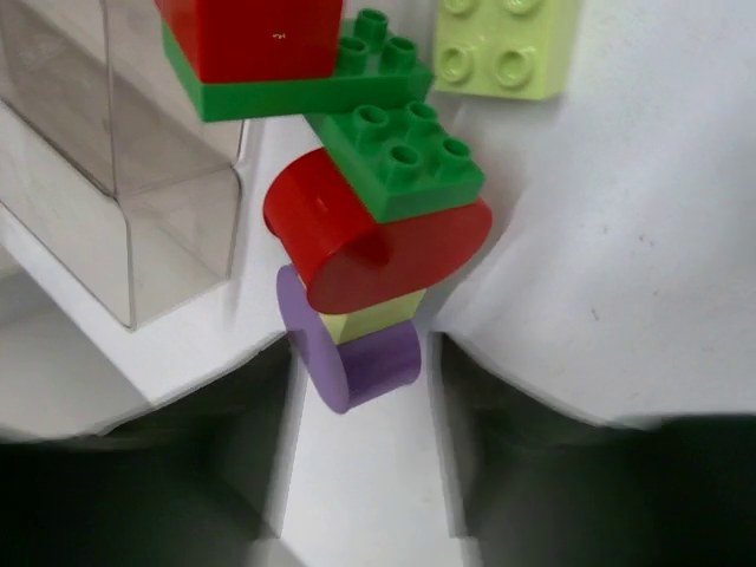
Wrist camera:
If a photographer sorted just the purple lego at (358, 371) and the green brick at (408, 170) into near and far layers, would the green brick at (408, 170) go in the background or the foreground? The foreground.
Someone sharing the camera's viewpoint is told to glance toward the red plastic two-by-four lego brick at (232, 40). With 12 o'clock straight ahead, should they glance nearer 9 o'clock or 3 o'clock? 9 o'clock.
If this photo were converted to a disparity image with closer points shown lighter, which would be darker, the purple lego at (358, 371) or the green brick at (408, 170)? The purple lego.
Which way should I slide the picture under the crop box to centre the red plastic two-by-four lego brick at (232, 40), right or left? Right.
